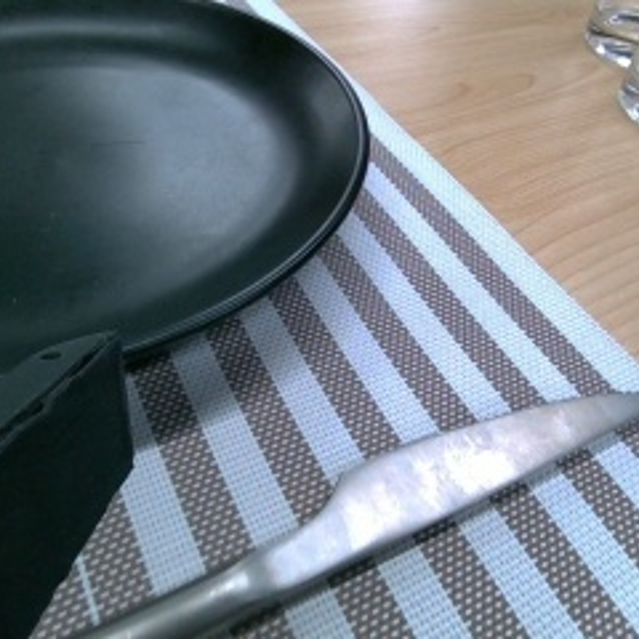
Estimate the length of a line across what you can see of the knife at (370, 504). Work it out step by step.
Real size ≈ 2.0 cm
Edge pixels: (352, 468), (391, 544)
Size in the image = √((391 - 352)² + (544 - 468)²) = 85 px
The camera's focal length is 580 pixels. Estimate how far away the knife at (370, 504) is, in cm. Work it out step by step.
Distance = focal length × real size / size in the image = 580 × 2.0 / 85 = 13.6 cm
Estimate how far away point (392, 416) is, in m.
0.16
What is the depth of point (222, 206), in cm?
19.6
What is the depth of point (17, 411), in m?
0.07
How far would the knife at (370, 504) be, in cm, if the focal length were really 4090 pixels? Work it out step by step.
Distance = focal length × real size / size in the image = 4090 × 2.0 / 85 = 96.2 cm
